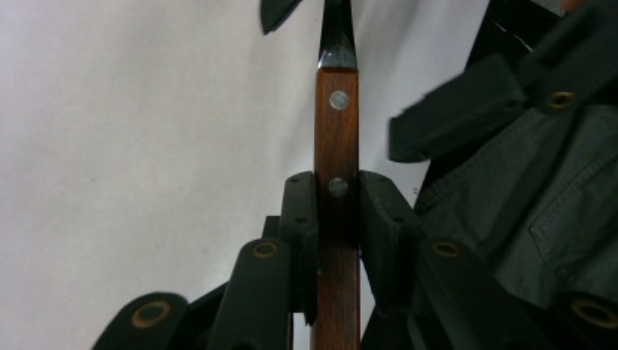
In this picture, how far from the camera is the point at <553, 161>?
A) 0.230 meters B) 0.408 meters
A)
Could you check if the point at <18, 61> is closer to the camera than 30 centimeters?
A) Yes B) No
A)
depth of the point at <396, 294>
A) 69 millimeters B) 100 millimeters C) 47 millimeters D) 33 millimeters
A)
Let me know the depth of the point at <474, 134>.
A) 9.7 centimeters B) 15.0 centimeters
A)
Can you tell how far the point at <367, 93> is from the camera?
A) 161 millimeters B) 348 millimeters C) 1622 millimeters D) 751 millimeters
A)
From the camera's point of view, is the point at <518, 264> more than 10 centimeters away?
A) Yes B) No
A)
